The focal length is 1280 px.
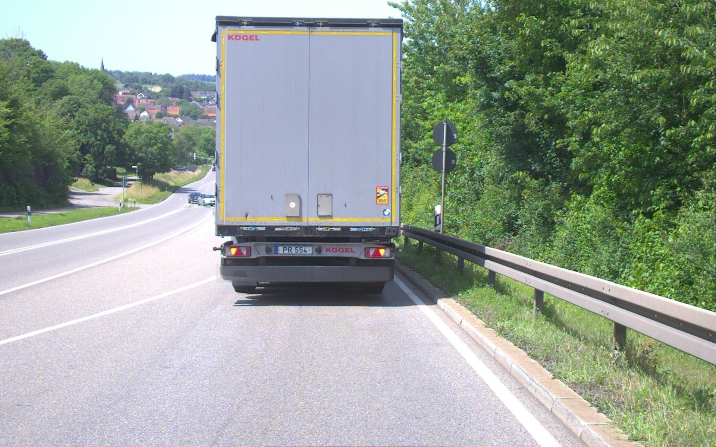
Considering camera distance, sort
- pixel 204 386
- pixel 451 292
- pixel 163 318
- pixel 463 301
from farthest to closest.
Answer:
pixel 451 292
pixel 463 301
pixel 163 318
pixel 204 386

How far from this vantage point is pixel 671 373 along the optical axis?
1075 centimetres

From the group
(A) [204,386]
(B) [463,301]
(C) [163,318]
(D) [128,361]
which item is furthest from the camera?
(B) [463,301]

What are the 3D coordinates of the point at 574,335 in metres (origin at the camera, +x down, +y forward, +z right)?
(1.21, 13.38, 2.29)

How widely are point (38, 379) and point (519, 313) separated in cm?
595

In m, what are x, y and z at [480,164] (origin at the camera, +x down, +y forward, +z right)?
(-1.56, 36.92, 3.60)

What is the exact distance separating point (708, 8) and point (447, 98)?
28459 millimetres

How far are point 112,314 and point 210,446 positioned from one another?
8649mm

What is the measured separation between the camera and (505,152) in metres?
36.4

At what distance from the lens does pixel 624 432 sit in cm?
782

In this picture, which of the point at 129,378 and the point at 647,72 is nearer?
the point at 129,378

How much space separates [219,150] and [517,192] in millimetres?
16868

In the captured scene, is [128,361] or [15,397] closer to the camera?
[15,397]

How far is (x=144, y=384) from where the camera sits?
10264 mm

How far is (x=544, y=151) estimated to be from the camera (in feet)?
100

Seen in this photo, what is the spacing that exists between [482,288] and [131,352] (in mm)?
7265

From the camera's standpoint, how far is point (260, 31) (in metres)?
17.2

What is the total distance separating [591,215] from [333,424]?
50.1ft

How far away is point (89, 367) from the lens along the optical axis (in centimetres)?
1128

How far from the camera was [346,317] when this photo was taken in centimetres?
1627

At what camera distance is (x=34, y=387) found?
10076mm

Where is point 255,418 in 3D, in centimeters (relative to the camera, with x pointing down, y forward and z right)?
(139, 892, -70)

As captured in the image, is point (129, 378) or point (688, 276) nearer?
point (129, 378)
